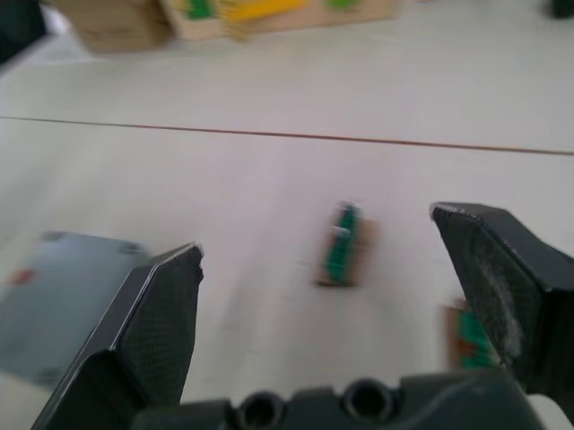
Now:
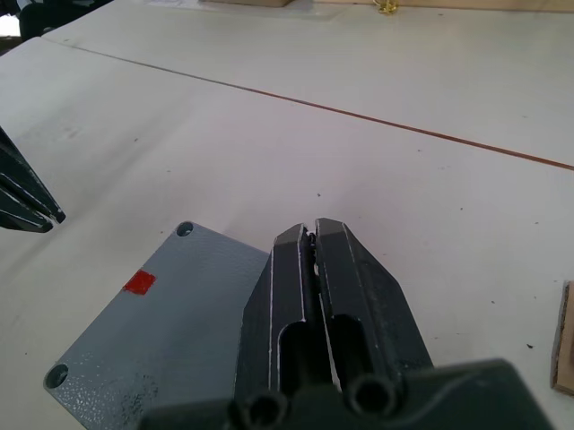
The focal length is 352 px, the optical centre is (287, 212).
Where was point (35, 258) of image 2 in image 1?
out of view
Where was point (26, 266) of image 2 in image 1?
out of view
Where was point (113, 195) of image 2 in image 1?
out of view
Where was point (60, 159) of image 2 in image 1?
out of view
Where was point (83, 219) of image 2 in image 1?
out of view
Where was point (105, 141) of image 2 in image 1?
out of view
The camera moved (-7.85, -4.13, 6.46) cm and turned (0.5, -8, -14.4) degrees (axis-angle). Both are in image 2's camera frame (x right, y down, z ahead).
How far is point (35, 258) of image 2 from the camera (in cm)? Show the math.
Same point in image 1: out of view, so can't triangulate
Depth by eye ~ 20.5 cm
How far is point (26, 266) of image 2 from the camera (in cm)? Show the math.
Same point in image 1: out of view, so can't triangulate
Depth by eye ~ 20.1 cm
